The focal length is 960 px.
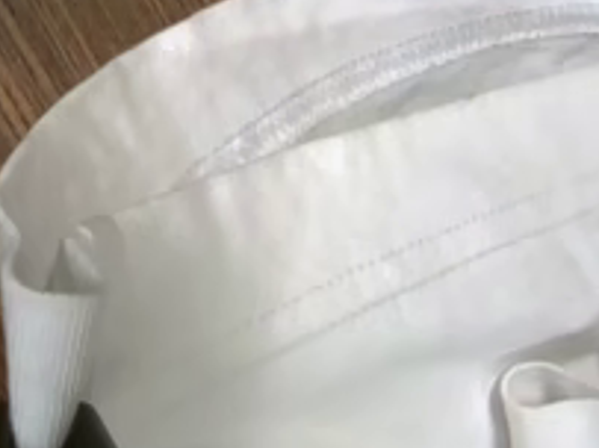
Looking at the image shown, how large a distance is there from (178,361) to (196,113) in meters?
0.044

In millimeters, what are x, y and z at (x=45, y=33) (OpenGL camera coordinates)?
(-45, 34, -167)

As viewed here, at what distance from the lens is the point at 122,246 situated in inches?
6.60

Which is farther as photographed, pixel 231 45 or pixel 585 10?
pixel 585 10

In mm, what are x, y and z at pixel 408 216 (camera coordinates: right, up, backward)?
(19, 2, -187)

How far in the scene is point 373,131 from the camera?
184 mm

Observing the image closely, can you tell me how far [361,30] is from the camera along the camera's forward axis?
0.182m

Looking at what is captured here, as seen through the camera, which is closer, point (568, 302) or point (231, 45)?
point (231, 45)

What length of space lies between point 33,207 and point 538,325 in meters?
0.096

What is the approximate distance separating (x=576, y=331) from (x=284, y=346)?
5.7cm

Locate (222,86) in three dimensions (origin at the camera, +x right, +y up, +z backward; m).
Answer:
(-0.014, 0.025, -0.174)

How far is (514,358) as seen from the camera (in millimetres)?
197

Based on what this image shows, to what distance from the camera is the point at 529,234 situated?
19.5 centimetres

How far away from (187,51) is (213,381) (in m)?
0.059

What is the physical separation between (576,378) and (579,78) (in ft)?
0.184

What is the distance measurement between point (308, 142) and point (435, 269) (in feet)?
0.108

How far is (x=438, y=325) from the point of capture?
0.624 feet

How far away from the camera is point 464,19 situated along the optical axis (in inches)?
7.41

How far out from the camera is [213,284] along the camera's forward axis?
0.572ft

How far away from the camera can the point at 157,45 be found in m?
0.170
